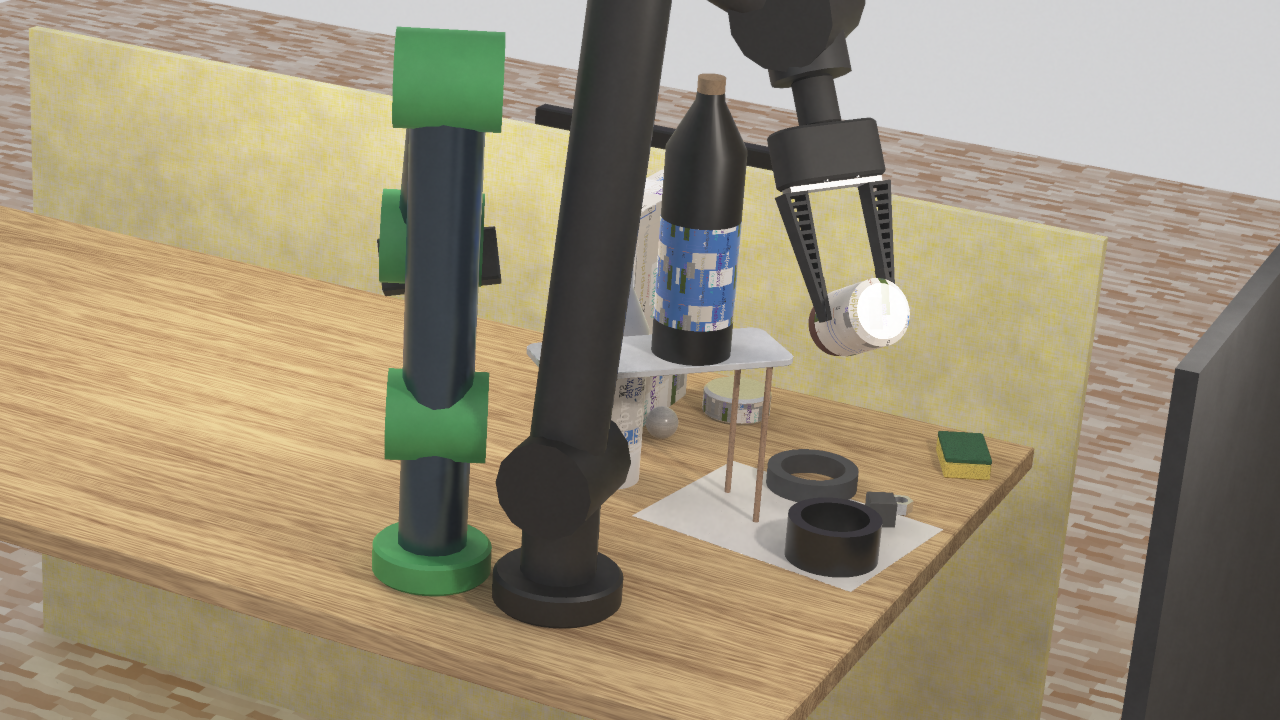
<question>Not the pixel distance, the real one: how far is the nut at (904, 505) from the bottle at (700, 232) in metres? A rough figure will do.</question>
<answer>approximately 0.4 metres</answer>
<question>Give me the range from the camera to the sponge at (963, 455). Report lengths in metres. A rough figure will do.</question>
<answer>approximately 2.9 metres</answer>
<question>If I'm looking through this camera, how far away is the surface at (677, 418) in metres? A rough figure will do.</question>
<answer>approximately 3.0 metres</answer>
<question>which one closer to camera, the nut at (904, 505) or the surface at (823, 104)?</question>
<answer>the surface at (823, 104)</answer>
<question>Is the bottle at (700, 232) less than 1 metre from the camera? Yes or no?</question>
<answer>no</answer>
<question>Pick the nearer of the surface at (412, 466) and the surface at (292, 339).</question>
<answer>the surface at (412, 466)</answer>
<question>What's the camera depth reading for the surface at (530, 520) in metres? A rough figure will do.</question>
<answer>approximately 2.5 metres</answer>
<question>Need depth of the surface at (1110, 673) from the camera. Report lengths in metres. A rough figure will do.</question>
<answer>approximately 4.2 metres</answer>
